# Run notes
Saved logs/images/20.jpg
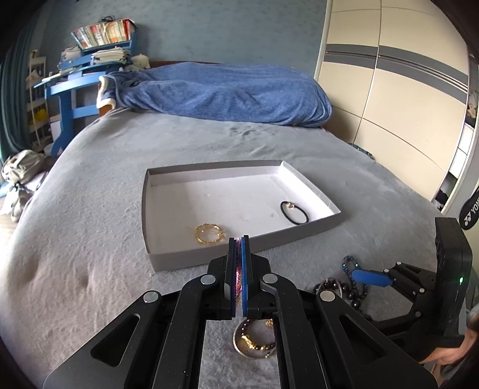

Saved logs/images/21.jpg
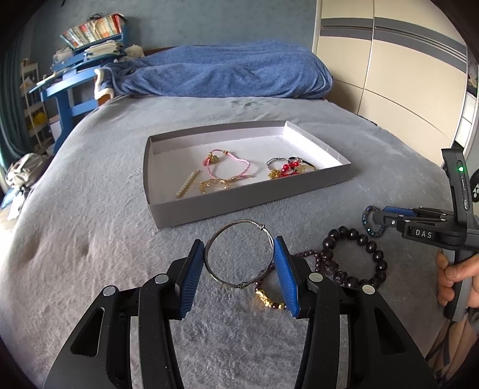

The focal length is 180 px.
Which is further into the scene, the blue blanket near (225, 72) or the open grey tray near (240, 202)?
blue blanket
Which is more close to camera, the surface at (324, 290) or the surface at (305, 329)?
surface at (324, 290)
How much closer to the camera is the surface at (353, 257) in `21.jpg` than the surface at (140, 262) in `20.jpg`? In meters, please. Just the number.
0.025
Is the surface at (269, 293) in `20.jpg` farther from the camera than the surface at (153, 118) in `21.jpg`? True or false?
false
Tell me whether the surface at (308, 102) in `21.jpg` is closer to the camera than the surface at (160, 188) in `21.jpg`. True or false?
false
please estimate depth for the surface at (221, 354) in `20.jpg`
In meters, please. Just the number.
0.123
